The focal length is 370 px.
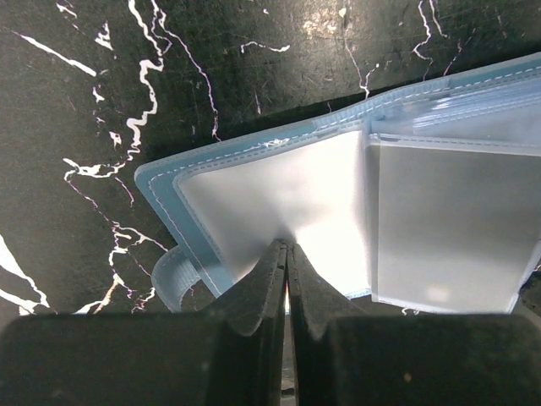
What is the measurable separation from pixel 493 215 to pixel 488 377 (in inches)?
4.67

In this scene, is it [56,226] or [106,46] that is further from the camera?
[56,226]

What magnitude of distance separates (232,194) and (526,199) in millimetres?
105

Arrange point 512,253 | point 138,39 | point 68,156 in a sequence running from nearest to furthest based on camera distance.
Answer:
point 138,39
point 68,156
point 512,253

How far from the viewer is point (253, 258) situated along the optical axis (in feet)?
0.49

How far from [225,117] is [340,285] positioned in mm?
96

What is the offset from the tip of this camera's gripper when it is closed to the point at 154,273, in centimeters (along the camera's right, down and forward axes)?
(-5.5, 1.0, 0.6)

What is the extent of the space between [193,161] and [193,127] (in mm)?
11

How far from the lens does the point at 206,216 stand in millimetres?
133

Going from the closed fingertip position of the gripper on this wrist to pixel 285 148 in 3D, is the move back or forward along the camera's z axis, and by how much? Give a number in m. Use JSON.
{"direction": "back", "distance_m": 0.032}

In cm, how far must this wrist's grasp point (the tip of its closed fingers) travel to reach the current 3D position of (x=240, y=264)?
1.9

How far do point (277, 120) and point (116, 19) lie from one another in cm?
5.0

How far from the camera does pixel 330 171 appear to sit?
12.4 cm

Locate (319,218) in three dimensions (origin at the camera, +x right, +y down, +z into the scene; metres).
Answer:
(0.019, 0.006, 0.138)

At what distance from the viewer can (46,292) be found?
158mm

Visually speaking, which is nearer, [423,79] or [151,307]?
[423,79]

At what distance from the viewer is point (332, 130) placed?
0.11 m

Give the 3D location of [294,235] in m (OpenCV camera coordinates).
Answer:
(0.010, 0.013, 0.143)

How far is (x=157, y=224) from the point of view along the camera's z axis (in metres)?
0.14

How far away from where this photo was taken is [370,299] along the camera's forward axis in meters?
0.18

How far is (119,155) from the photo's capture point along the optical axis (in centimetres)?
11.7

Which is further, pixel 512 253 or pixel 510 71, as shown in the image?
pixel 512 253

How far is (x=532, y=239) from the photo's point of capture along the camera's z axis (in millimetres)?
137

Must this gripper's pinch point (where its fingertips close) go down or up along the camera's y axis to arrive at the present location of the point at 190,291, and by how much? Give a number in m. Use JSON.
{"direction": "down", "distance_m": 0.021}

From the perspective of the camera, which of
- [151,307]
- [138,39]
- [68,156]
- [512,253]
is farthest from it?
[151,307]

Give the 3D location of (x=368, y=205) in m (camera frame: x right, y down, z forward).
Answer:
(0.037, 0.001, 0.135)

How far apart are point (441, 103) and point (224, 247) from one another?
92 mm
